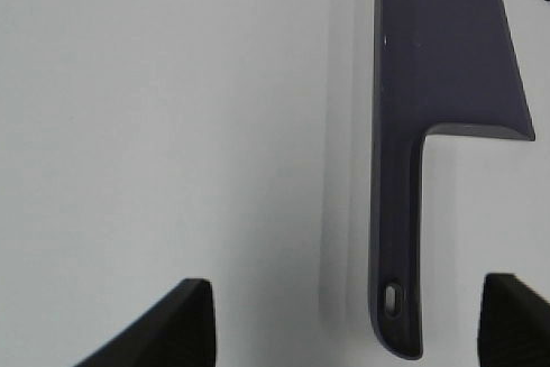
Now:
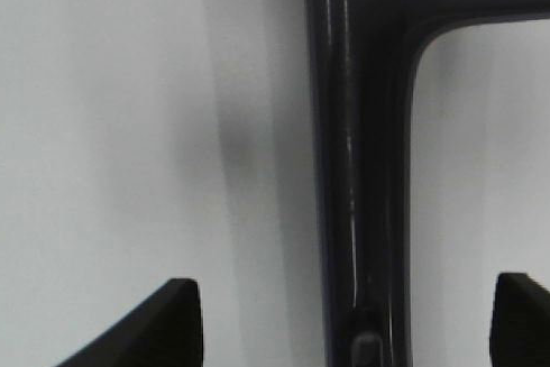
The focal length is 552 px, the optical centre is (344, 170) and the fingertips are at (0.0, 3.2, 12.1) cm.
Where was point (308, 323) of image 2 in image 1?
[356, 285]
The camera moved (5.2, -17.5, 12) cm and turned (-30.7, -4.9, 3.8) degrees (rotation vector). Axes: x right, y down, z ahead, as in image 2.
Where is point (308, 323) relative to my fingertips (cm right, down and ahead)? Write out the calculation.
In image 1: (356, 285)
Lens distortion: small
Without the rotation = (356, 285) rotated by (30.7, 4.9, -3.8) degrees = (403, -22)
Shift in y = -22 - 323 = -345 px
Pixels from centre = -22 - 170 = -192 px
Depth = (focal length · move down - pixels from centre · move ahead) / shift = (552 · (-17.5) - (-192) · 12) / (-345) = (-9660 - (-2304)) / (-345) = -7356 / (-345) = 21.3 cm
Right of the camera = (x - centre x) · depth / focal length = (308 - 344) · 21.3 / 552 = -1.4 cm
Down from the camera = (y - centre y) · depth / focal length = (323 - 170) · 21.3 / 552 = 5.9 cm
From the fingertips = (right, down, depth) - fingertips = (-1.4, 5.9, 21.3) - (0.0, 3.2, 12.1) = (-1.4, 2.7, 9.2) cm
Would closing now pinch that exact spot? no
